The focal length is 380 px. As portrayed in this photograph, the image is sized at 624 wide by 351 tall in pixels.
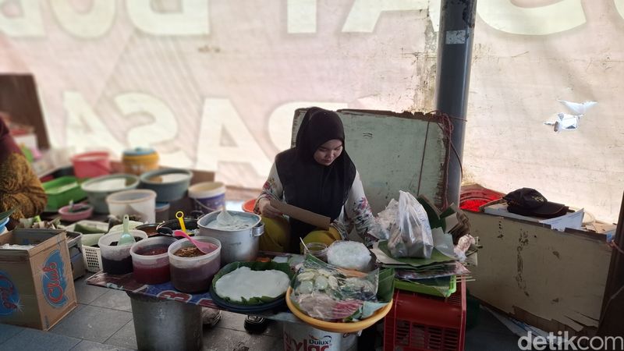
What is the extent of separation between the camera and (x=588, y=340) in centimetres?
217

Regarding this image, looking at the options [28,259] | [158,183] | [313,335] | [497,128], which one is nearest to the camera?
[313,335]

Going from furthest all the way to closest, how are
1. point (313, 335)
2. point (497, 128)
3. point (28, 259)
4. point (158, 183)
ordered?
point (158, 183) → point (497, 128) → point (28, 259) → point (313, 335)

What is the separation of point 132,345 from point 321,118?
174 cm

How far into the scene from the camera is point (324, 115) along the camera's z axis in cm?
225

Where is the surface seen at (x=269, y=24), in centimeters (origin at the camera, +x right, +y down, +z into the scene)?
(-37, -133, 335)

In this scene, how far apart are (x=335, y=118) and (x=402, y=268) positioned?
37.7 inches

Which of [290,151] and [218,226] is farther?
[290,151]

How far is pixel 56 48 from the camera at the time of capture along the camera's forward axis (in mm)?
4375

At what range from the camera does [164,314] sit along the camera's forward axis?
6.54ft

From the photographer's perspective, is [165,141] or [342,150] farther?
[165,141]

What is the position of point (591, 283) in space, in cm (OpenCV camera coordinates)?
(158, 61, 215)

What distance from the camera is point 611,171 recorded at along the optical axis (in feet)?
8.15

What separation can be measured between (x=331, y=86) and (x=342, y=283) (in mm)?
2024

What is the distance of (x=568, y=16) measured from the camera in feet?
7.92

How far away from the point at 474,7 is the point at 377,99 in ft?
3.04

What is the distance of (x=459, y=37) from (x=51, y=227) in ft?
10.9

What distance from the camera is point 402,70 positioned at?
2.89 m

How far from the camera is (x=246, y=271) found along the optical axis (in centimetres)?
184

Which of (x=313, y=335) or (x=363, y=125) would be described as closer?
(x=313, y=335)

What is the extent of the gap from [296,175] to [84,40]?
3337 millimetres

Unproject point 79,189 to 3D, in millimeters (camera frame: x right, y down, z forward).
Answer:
(-2576, 160, 4238)

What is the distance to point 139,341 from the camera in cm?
212
